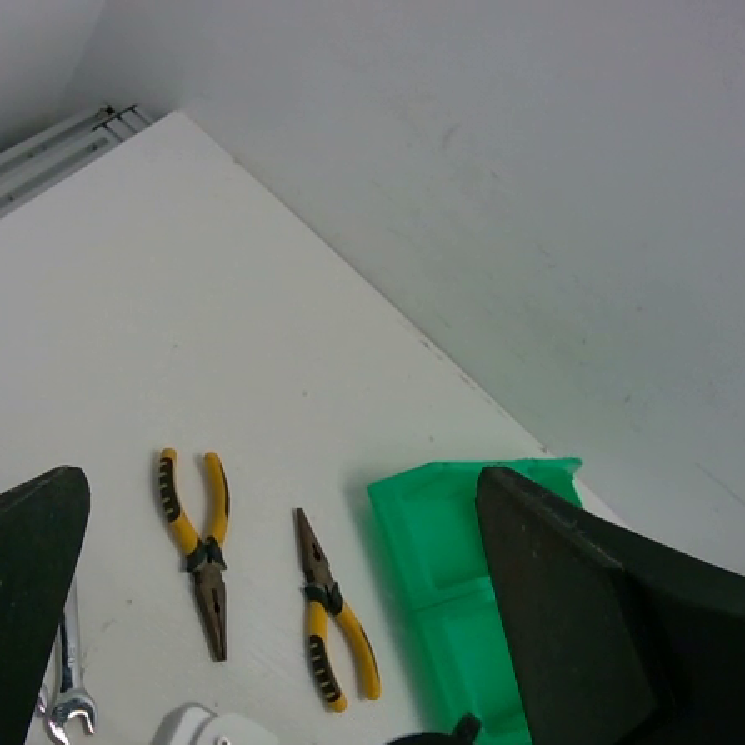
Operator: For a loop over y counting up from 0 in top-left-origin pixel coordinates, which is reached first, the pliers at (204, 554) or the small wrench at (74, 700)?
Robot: The pliers.
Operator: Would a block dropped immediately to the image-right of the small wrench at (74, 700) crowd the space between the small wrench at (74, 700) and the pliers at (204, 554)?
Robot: Yes.
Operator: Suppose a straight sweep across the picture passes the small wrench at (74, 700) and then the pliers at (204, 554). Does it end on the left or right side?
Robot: Right.
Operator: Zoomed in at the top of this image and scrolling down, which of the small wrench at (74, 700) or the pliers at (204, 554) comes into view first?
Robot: The pliers.
